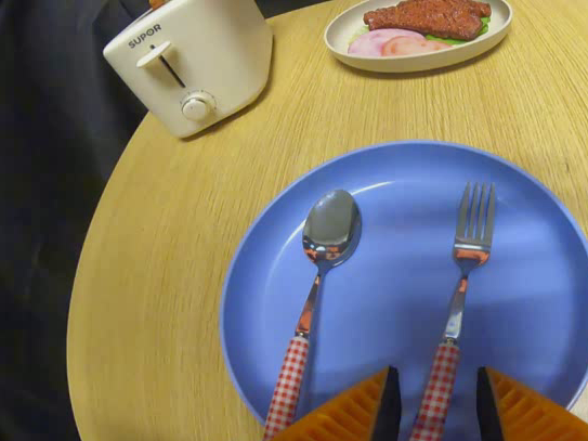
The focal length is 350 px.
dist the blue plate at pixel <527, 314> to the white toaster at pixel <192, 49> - 35 centimeters.
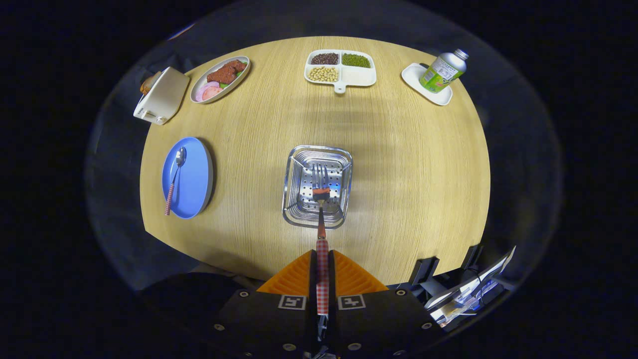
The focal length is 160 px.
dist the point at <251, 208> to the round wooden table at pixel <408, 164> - 32 centimeters.
